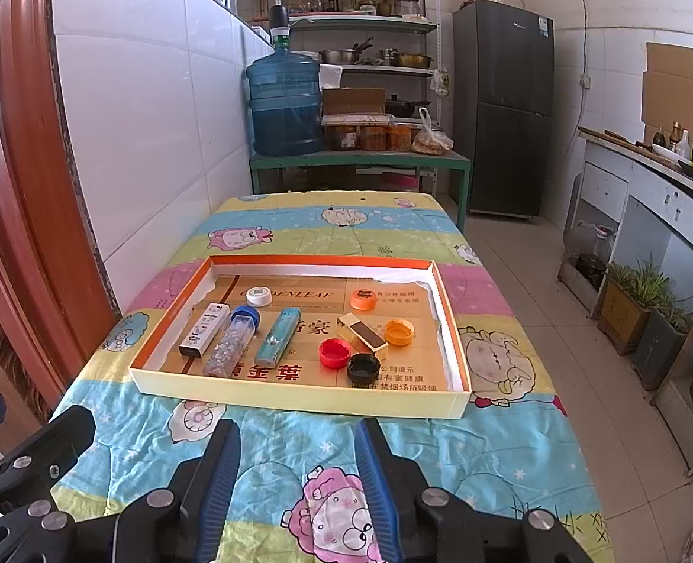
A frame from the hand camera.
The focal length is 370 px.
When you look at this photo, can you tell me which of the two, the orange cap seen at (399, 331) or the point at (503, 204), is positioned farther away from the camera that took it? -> the point at (503, 204)
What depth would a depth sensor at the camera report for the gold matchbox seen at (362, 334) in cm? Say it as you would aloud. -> thirty-five centimetres
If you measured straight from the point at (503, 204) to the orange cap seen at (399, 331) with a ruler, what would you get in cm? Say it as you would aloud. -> two hundred twenty-five centimetres
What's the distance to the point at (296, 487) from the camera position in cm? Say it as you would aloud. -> twenty-three centimetres
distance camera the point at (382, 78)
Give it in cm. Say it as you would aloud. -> two hundred twenty-four centimetres
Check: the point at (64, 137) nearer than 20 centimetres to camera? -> no
